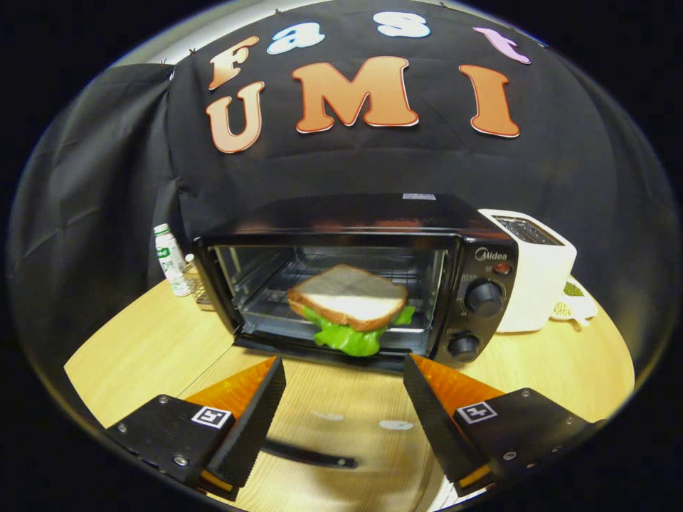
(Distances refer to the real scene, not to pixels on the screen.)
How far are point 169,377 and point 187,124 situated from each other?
1.026m

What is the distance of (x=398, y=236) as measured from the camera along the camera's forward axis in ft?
0.556

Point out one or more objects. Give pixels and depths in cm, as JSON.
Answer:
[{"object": "toaster oven", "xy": [484, 249], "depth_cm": 15.1}, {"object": "sandwich", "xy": [349, 306], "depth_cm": 21.8}]

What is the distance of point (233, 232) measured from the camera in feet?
0.715

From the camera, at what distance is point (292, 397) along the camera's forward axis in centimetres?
21.9

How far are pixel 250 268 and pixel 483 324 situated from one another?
29.3cm

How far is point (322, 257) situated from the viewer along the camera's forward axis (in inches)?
17.41

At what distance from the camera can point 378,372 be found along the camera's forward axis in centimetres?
24.5

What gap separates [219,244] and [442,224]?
0.216 metres

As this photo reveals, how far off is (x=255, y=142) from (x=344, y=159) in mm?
316

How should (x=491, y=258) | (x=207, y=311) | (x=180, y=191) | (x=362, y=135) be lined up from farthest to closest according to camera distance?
(x=180, y=191)
(x=362, y=135)
(x=207, y=311)
(x=491, y=258)

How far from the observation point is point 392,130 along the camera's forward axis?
535 mm

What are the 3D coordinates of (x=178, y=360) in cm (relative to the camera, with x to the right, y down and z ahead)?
(-26.1, 18.7, 26.7)

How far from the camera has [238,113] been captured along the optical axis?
1.998ft

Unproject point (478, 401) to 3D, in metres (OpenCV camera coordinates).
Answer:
(0.062, 0.074, 0.071)

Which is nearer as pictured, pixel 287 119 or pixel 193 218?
pixel 287 119

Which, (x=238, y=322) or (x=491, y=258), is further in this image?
(x=238, y=322)

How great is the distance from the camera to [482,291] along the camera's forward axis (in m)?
0.162
